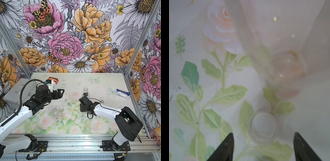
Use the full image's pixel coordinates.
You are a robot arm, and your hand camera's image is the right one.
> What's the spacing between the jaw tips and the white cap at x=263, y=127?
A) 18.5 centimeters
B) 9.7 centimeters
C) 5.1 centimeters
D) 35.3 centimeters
C)
